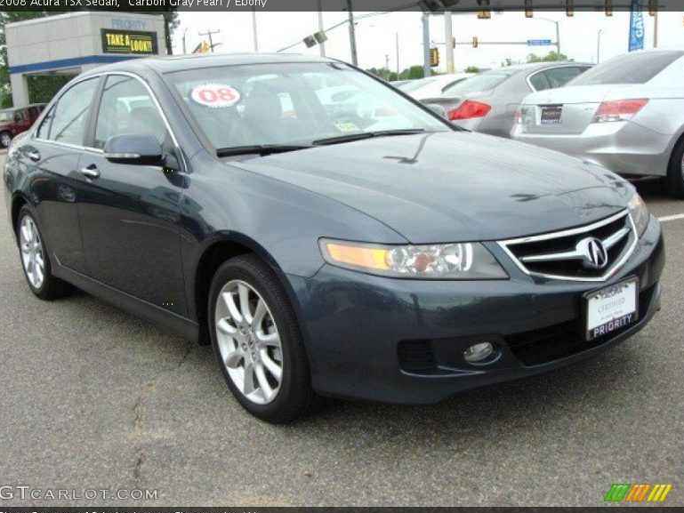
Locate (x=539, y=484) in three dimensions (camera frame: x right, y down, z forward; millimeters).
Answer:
(659, 763, 2593)

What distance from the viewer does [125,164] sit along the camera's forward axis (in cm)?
371

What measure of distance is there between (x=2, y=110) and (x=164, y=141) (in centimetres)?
3461

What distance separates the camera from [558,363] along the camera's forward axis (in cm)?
283

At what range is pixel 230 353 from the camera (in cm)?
334

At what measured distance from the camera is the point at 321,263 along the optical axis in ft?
9.17

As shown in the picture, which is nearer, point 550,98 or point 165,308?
point 165,308

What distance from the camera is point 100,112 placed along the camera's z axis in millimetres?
4422

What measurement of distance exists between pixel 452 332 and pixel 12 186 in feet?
12.8

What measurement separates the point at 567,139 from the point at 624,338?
4505mm

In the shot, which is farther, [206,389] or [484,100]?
[484,100]

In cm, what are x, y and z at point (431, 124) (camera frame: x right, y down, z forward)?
(50, -73, 429)

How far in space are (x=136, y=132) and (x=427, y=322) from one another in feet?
6.83

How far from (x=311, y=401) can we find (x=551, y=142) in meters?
5.14

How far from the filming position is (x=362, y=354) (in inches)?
108

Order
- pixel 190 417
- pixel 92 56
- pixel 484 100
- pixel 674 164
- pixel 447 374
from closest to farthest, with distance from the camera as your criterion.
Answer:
pixel 447 374
pixel 190 417
pixel 674 164
pixel 484 100
pixel 92 56

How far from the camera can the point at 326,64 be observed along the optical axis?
4503mm

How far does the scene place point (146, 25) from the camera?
46.1m

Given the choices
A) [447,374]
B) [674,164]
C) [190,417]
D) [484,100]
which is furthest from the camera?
[484,100]

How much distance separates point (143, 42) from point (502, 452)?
4618 cm

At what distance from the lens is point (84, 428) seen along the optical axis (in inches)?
129

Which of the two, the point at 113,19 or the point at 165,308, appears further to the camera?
the point at 113,19

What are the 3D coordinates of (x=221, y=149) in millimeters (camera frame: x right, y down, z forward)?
(-547, -483, 3514)
